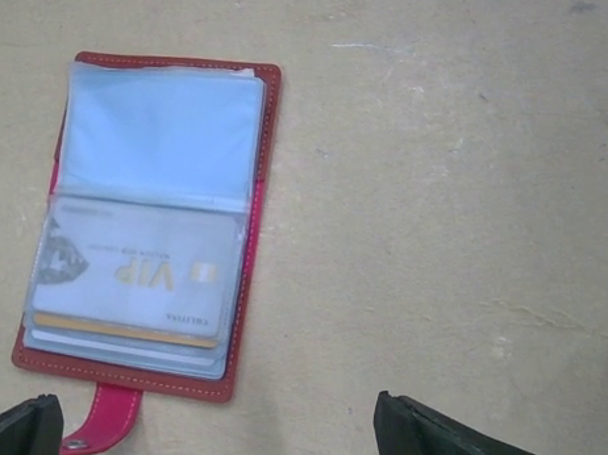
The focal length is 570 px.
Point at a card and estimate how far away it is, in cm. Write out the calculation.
Pixel: (136, 270)
Edge pixels: (40, 257), (236, 283)
Apparent size = √((236 − 40)² + (283 − 257)²) = 198 px
True size ≈ 9.1 cm
Depth = focal length × true size ÷ apparent size = 570 × 9.1 ÷ 198 = 26.2 cm
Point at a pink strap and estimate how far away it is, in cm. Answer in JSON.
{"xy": [112, 416], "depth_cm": 25.3}
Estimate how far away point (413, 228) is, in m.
0.254
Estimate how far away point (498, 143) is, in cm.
25.6
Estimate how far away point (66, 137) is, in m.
0.276
